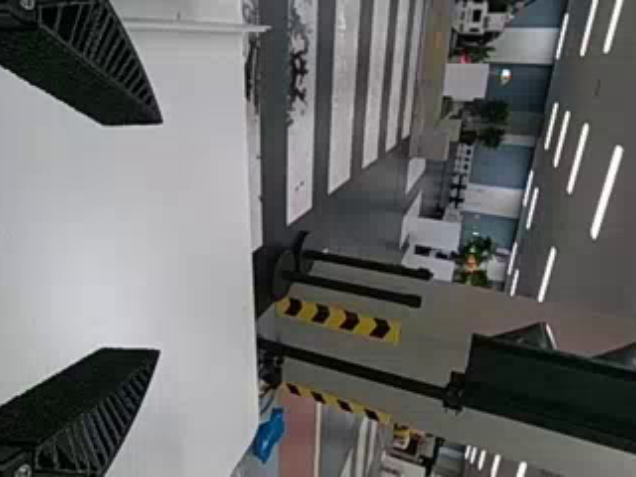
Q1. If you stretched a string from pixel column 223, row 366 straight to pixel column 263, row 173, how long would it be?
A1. 5.6 feet

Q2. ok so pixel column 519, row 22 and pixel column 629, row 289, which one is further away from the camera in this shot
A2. pixel column 519, row 22

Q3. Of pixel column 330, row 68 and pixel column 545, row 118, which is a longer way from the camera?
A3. pixel column 545, row 118

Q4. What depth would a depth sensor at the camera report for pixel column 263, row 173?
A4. 7.6 feet

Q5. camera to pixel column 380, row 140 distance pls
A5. 15.3 feet

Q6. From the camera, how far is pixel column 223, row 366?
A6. 2.4 feet

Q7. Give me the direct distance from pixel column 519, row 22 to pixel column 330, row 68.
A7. 41.9 feet

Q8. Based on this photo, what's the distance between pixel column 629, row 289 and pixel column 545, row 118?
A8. 33.5 feet

